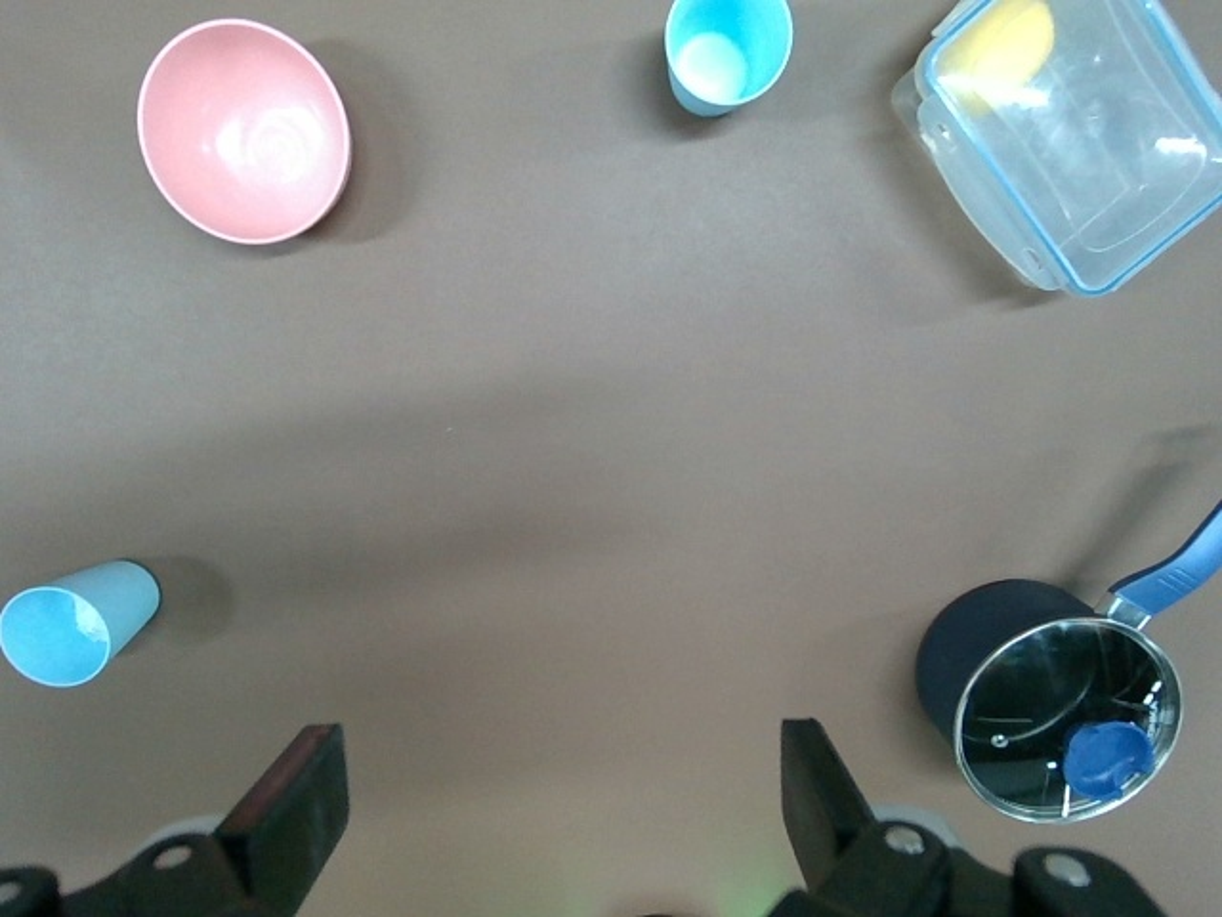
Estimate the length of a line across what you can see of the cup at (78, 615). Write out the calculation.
Real span ≈ 7.5 cm
Endpoints: (65, 576), (98, 671)
Apparent span = √((98 − 65)² + (671 − 576)²) = 101 px
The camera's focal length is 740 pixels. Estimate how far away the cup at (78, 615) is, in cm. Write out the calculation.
Distance = focal length × real span / apparent span = 740 × 7.5 / 101 = 55.0 cm
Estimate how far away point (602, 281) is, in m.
0.550
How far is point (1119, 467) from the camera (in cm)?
58.9
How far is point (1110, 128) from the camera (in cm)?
48.6
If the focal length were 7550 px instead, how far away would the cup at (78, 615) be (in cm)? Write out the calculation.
Distance = focal length × real span / apparent span = 7550 × 7.5 / 101 = 560.6 cm
